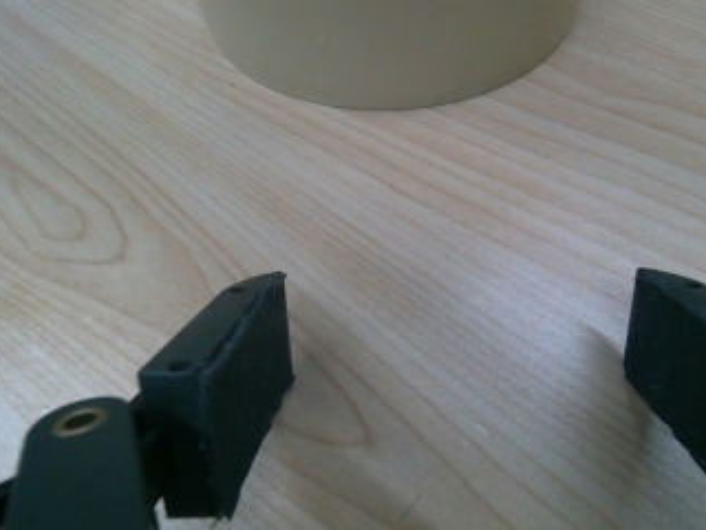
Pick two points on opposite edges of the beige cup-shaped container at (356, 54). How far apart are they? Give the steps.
Physical size ≈ 10.1 cm
Edges: (223, 54), (550, 54)
Size in the image = 550 − 223 = 327 px
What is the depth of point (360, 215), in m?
0.122
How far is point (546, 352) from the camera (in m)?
0.105
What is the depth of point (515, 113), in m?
0.140
